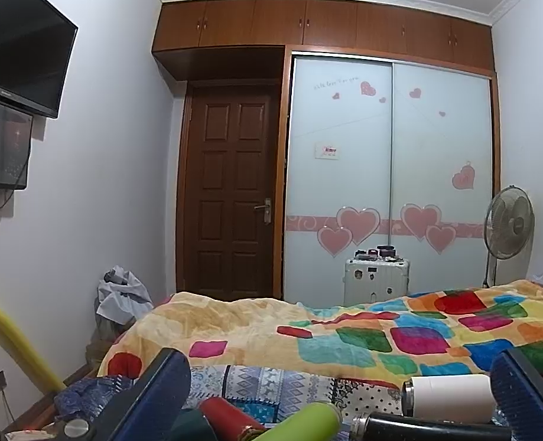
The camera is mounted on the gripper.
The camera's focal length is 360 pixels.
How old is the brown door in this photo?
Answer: The age of the door cannot be determined from the photo.
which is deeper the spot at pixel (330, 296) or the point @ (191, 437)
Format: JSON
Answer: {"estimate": "spot at pixel (330, 296)"}
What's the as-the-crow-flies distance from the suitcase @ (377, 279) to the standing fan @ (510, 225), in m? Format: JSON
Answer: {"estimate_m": 0.8}
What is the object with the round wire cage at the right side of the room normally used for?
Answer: Circulating air to cool a room.
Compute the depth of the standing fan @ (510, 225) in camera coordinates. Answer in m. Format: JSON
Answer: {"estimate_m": 1.7}
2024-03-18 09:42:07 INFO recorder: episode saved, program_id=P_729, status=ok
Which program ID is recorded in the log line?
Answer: The recorded program ID is P_729.
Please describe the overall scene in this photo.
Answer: The photo shows a bedroom with a colourful patterned bedspread in front of a brown door and a wardrobe with sliding doors decorated with pink hearts. Several cylindrical objects lie in the foreground, and a fan stands on the right. A dark screen is mounted on the left wall.
